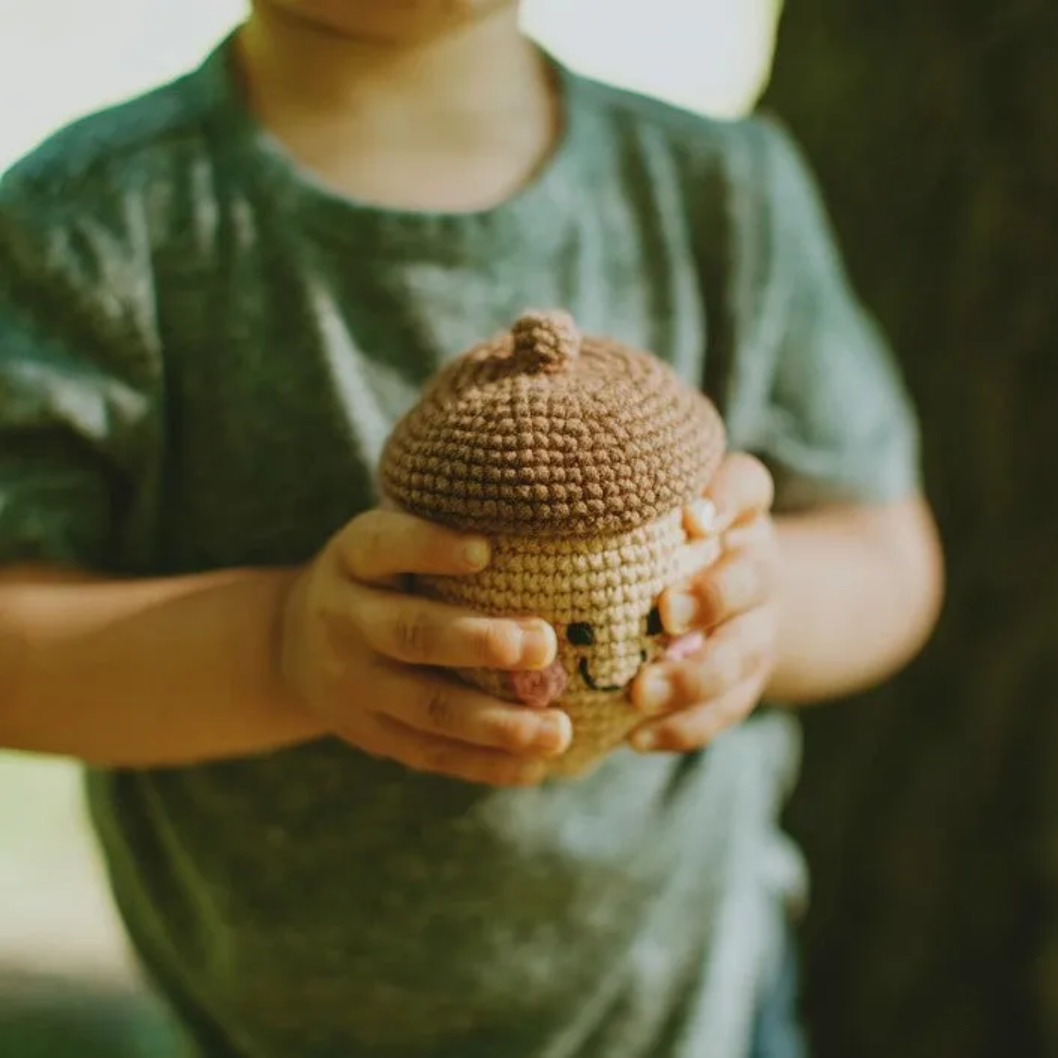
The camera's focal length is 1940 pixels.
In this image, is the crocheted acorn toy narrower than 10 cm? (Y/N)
Y
